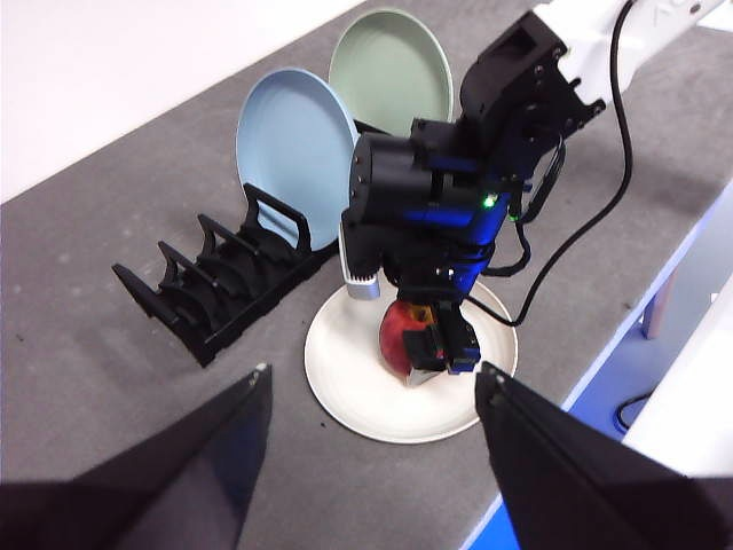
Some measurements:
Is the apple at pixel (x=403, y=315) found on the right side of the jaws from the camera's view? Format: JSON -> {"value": true}
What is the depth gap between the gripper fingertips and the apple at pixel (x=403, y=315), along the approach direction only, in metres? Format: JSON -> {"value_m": 0.303}
